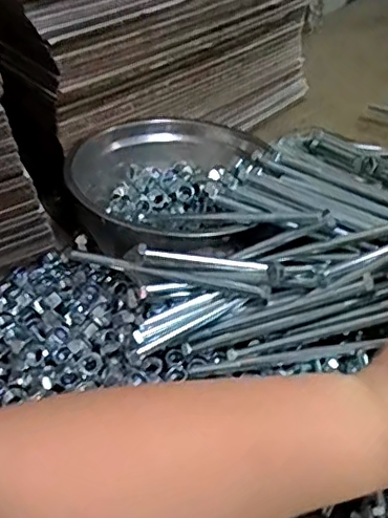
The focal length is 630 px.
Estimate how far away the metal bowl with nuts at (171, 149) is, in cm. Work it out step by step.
Endpoints: (112, 231), (244, 133)
Physical size ~ 15.8 cm
Apparent size = sqrt((244 - 112)**2 + (231 - 133)**2) = 164 px
Distance from the camera = focal length * physical size / apparent size = 630 * 15.8 / 164 = 60.7 cm
